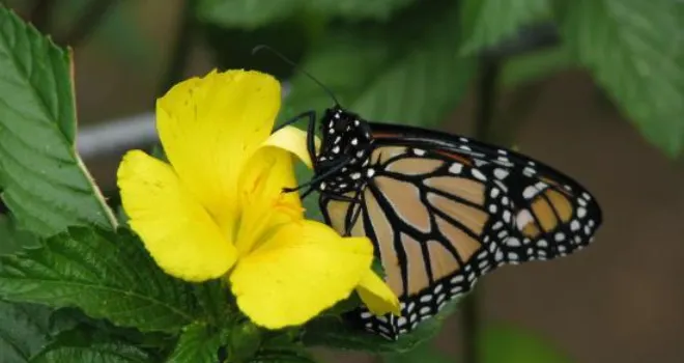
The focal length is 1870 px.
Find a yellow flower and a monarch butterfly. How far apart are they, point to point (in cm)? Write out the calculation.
Yellow flower: pixel (241, 205), depth ≈ 28.9 cm
Monarch butterfly: pixel (437, 207), depth ≈ 35.8 cm
Offset in the image plane ≈ 3.4 cm
Depth offset = 35.8 - 28.9 = 6.9 cm
Distance = √(offset in the image plane² + depth offset²) = √(3.4² + 6.9²) = 7.7 cm
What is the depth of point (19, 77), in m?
0.314
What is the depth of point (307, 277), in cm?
27.6
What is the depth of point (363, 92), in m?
0.425
